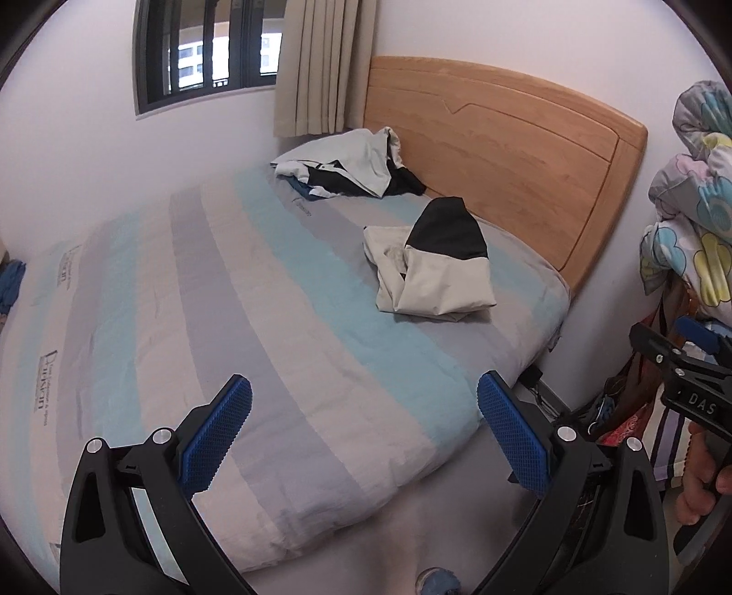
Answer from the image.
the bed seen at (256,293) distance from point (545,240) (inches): 33.1
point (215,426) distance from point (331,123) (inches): 54.1
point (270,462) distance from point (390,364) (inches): 10.6
